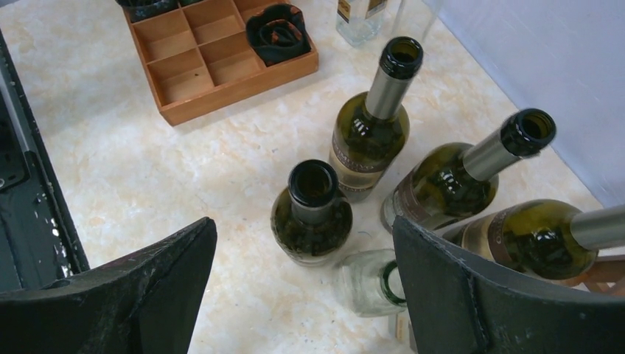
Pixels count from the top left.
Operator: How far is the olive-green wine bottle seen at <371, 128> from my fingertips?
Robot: 16.3 centimetres, roughly.
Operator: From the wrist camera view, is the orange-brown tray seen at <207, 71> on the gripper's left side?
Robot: yes
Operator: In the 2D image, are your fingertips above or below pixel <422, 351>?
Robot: The fingertips appear above pixel <422, 351> in the 2D image.
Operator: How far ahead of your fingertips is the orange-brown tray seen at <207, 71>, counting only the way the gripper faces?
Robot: Approximately 36.3 centimetres.
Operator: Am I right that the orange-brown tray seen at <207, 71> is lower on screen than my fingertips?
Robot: No.
